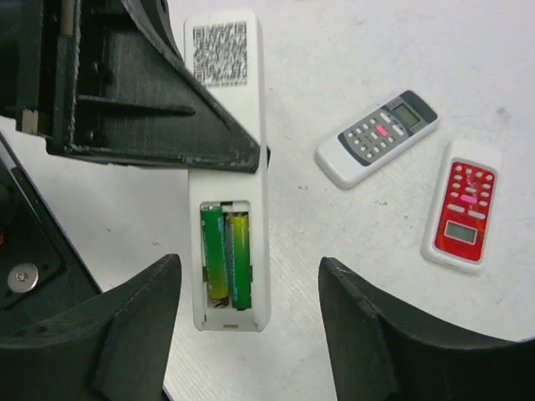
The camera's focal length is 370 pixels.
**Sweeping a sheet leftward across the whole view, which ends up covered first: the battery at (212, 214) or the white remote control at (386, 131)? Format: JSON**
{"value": "the white remote control"}

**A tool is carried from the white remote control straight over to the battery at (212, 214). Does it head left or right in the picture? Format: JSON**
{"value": "left"}

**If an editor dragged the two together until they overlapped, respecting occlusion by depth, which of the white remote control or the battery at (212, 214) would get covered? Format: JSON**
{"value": "the white remote control"}

